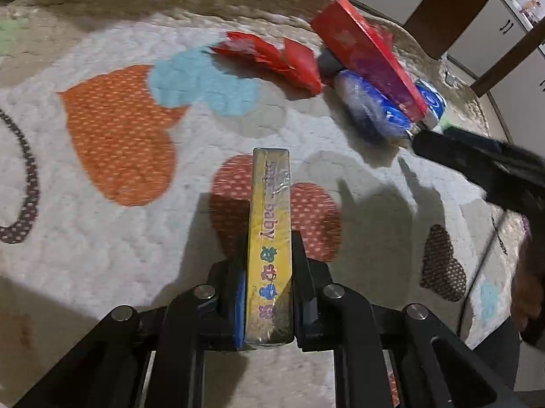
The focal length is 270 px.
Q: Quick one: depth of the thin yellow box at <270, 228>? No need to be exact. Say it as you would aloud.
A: Ninety-seven millimetres.
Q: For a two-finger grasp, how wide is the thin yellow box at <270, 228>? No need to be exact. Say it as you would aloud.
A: Fifteen millimetres.
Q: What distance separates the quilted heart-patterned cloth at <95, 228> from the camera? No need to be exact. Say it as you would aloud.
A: One hundred twenty-nine millimetres.
